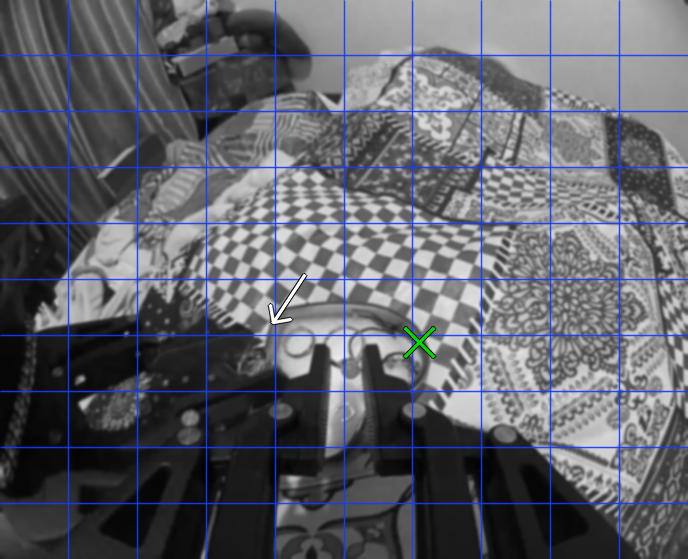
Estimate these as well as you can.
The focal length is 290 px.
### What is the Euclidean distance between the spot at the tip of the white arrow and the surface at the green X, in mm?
92

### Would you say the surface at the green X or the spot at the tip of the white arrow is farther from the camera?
spot at the tip of the white arrow

